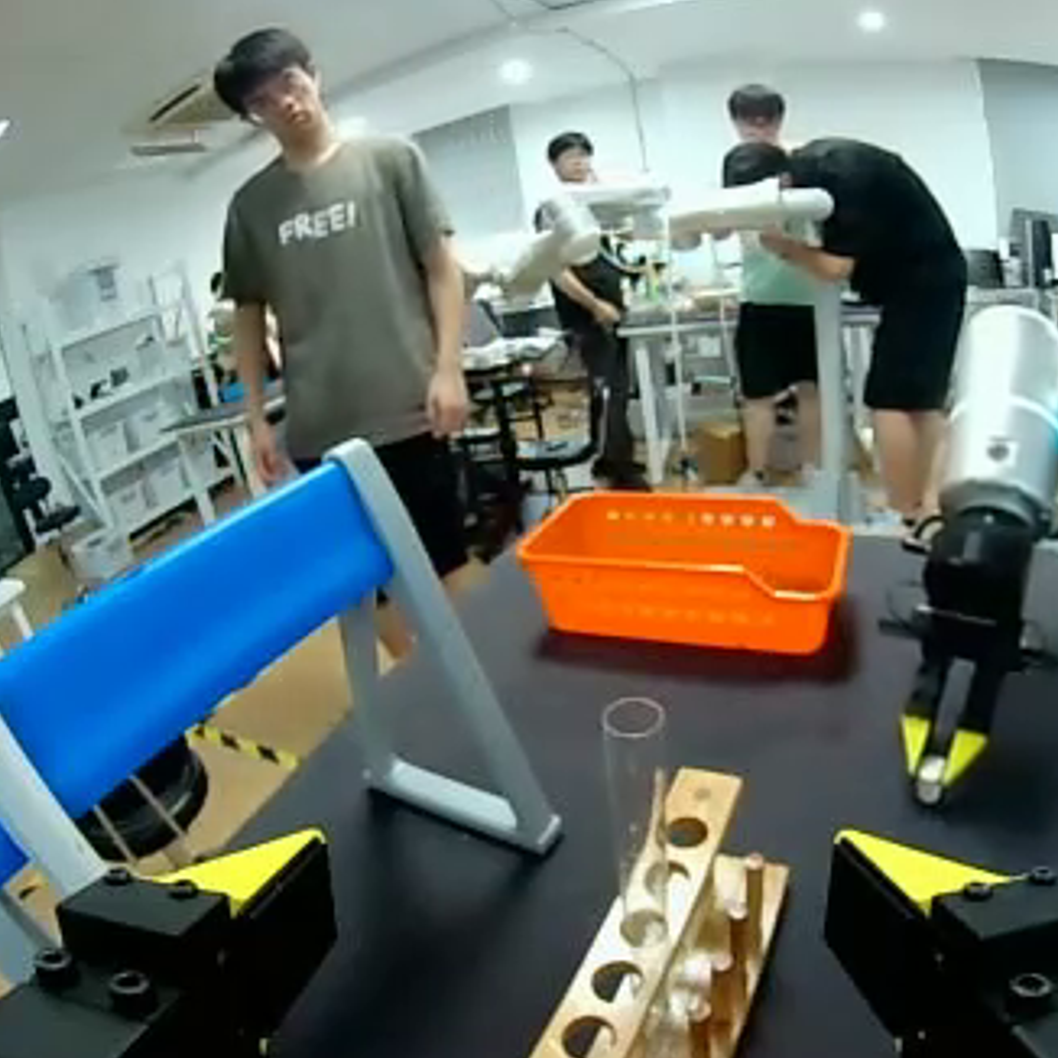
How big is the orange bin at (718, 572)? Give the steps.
Actual size ≈ 32.4 cm
Edge pixels: (520, 551), (843, 582)
Size in the image = √((843 - 520)² + (582 - 551)²) = 324 px
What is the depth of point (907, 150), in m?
3.927
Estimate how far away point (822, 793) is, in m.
0.438
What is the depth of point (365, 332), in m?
1.081
